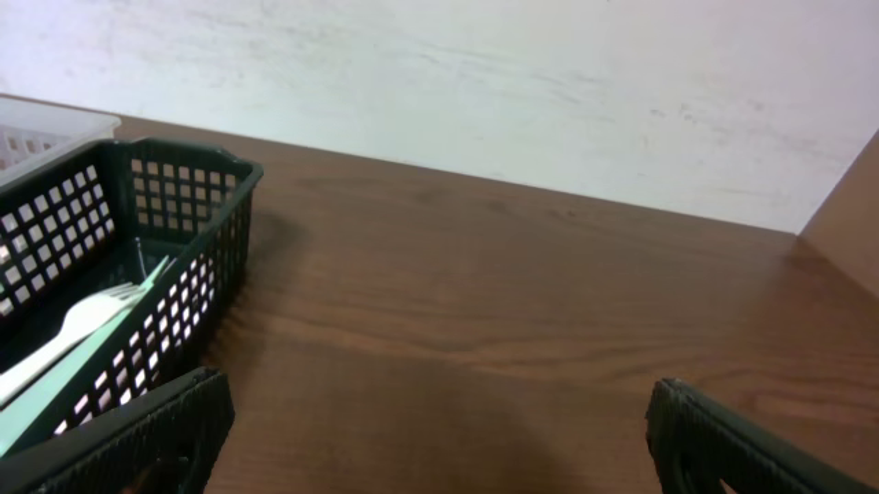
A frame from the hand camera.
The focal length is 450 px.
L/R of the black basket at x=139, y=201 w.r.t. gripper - left
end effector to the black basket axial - 10.9 inches
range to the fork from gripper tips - 11.4 inches
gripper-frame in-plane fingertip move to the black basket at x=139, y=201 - left 9.8 inches; down 1.9 inches
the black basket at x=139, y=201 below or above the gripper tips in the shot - above
